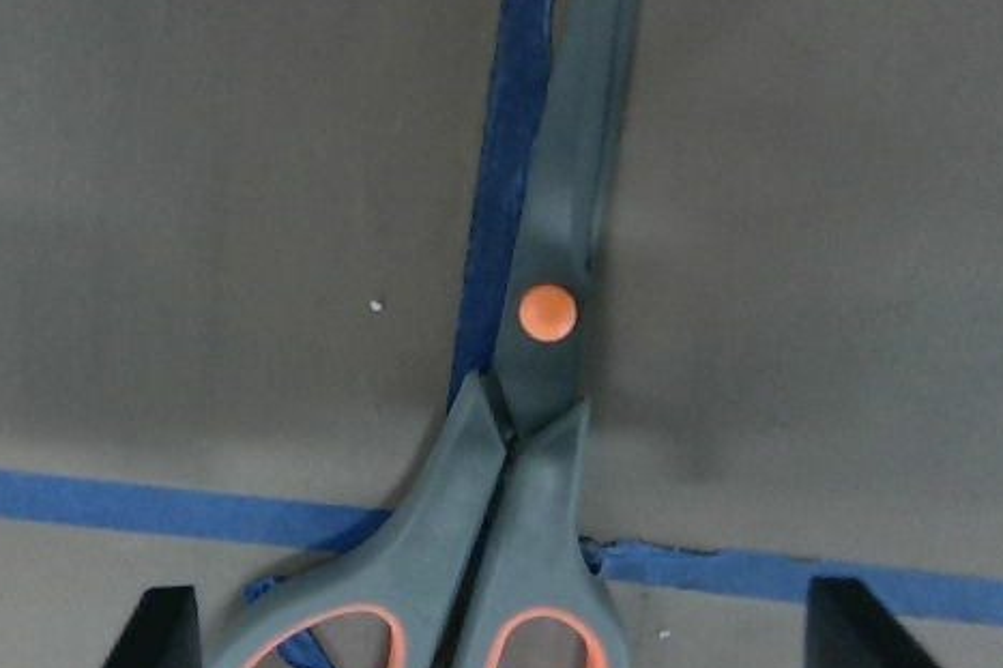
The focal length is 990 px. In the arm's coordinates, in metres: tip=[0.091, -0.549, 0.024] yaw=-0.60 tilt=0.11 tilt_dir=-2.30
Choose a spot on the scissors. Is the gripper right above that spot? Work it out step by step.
Scissors: pixel (477, 559)
Where the gripper would land: (485, 524)
Gap right in the image ≈ -0.002 m
Gap up in the image ≈ -0.008 m
Image right, in the arm's axes = (cos(yaw), sin(yaw)) = (cos(-0.60), sin(-0.60)) = (0.825, -0.565)
Image up, in the arm's axes = (-sin(yaw), cos(yaw)) = (0.565, 0.825)
Move = gap right · image right + gap up · image up = -0.002 · (0.825, -0.565) + (-0.008) · (0.565, 0.825) = (-0.006, -0.005) m
Goal = tip + move = (0.091, -0.549) + (-0.006, -0.005) = (0.085, -0.554) m
Length of the move = √((-0.006)² + (-0.005)²) = 0.008 m
Lined up (within 0.02 m)? 0.008 < 0.02, so yes
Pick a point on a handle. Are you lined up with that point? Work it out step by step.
Handle: pixel (533, 576)
Where the gripper would land: (485, 524)
Gap right in the image ≈ 0.009 m
Gap up in the image ≈ -0.011 m
Image right, in the arm's axes = (cos(yaw), sin(yaw)) = (cos(-0.60), sin(-0.60)) = (0.825, -0.565)
Image up, in the arm's axes = (-sin(yaw), cos(yaw)) = (0.565, 0.825)
Move = gap right · image right + gap up · image up = 0.009 · (0.825, -0.565) + (-0.011) · (0.565, 0.825) = (0.001, -0.014) m
Goal = tip + move = (0.091, -0.549) + (0.001, -0.014) = (0.092, -0.563) m
Length of the move = √(0.001² + (-0.014)²) = 0.014 m
Lined up (within 0.02 m)? 0.014 < 0.02, so yes
